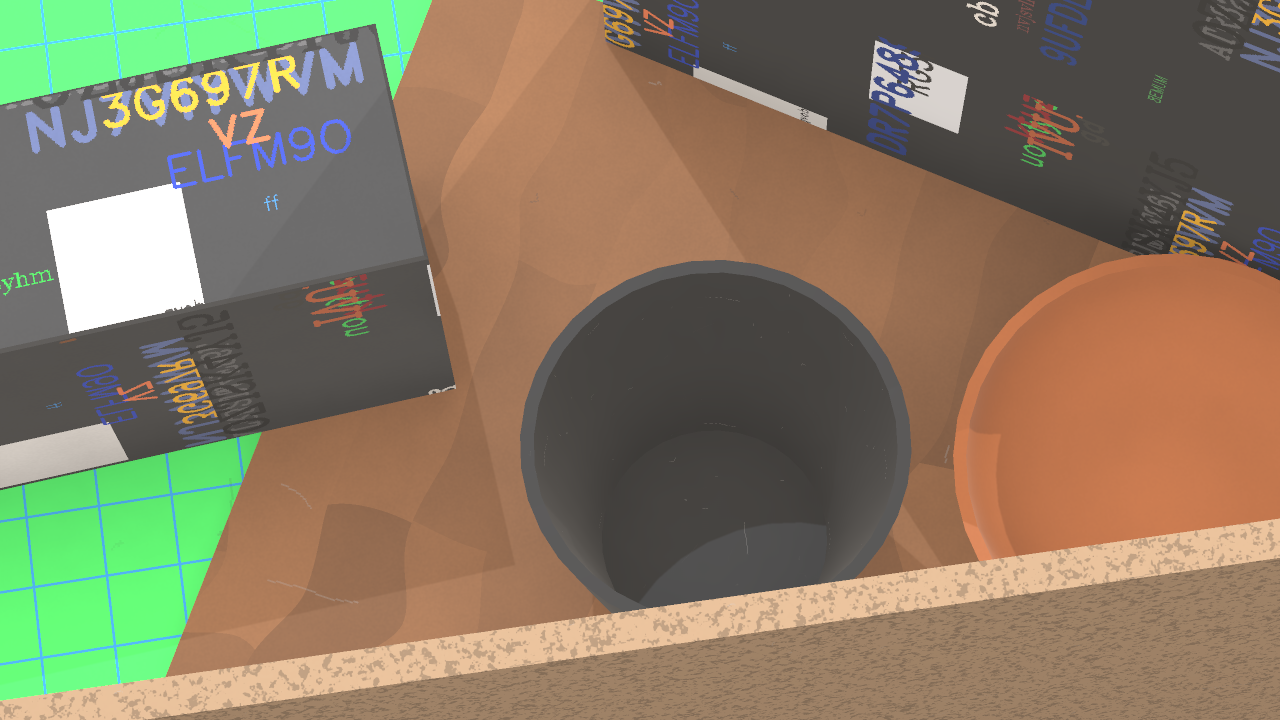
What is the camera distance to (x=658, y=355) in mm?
800

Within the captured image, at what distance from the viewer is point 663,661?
0.61 meters

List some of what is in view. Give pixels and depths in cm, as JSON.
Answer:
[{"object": "bowl", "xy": [1125, 409], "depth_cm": 83.9}]

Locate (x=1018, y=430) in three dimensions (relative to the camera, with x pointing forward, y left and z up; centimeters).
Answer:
(83.2, -9.0, -1.7)

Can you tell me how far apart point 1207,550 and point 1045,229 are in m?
0.26

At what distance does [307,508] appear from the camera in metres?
0.84

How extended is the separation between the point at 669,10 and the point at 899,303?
0.298 ft

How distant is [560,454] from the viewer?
2.577 ft

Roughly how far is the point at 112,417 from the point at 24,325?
0.06 metres

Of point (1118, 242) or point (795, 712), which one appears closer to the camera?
point (795, 712)

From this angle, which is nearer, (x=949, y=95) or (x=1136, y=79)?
(x=1136, y=79)

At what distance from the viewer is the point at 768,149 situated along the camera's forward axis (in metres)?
0.87

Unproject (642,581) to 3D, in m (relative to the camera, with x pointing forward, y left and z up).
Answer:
(0.827, -0.001, -0.053)

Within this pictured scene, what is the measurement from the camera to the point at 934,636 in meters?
0.62

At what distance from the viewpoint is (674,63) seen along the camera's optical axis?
87.0 centimetres

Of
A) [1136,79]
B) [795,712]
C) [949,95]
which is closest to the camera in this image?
[795,712]

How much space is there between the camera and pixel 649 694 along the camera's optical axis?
0.63 metres

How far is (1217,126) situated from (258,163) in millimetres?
211
